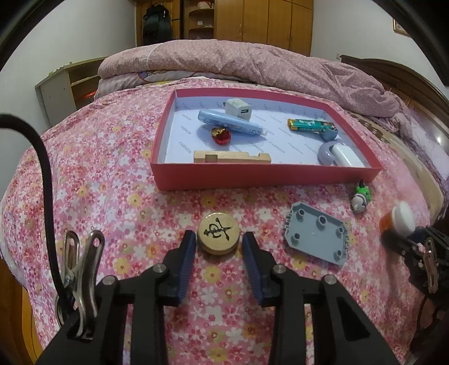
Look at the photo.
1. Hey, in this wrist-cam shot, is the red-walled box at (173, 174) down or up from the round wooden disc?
Up.
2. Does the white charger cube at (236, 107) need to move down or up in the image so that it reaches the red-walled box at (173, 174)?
Down.
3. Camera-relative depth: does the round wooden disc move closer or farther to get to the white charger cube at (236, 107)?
Farther.
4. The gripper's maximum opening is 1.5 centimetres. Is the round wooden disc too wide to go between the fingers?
Yes.
